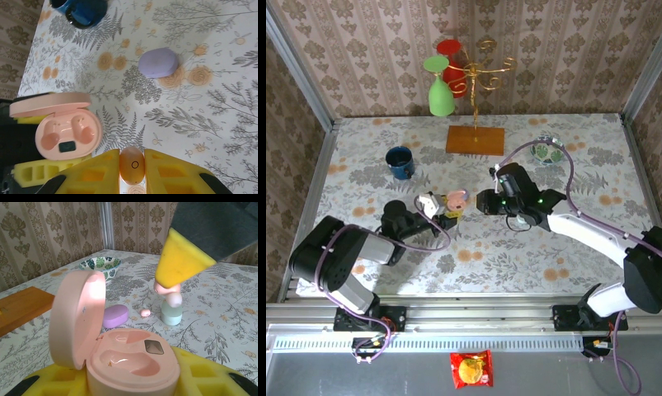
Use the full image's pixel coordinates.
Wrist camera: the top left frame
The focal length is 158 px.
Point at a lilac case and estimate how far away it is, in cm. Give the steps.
Position in the image: (158, 62)
Endpoints: (138, 67), (178, 59)
Apparent size = sqrt((178 - 138)^2 + (67 - 59)^2) = 41 px
Real size ≈ 6.1 cm
Depth = focal length * real size / apparent size = 158 * 6.1 / 41 = 23.5 cm
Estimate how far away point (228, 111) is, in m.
0.195
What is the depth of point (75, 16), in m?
0.313
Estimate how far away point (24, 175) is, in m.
0.131
